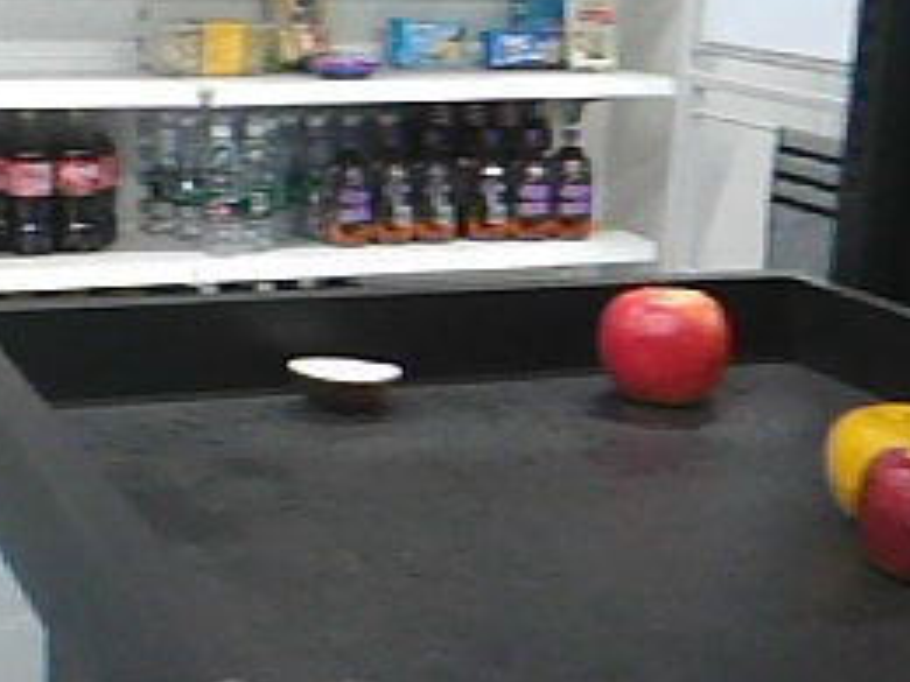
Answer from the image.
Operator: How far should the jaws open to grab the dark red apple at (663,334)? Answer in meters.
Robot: 0.092 meters
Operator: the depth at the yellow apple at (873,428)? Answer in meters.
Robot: 1.037 meters
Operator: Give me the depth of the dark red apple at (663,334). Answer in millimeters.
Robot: 1247 millimeters
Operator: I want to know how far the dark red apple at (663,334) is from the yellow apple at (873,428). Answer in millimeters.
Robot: 234 millimeters
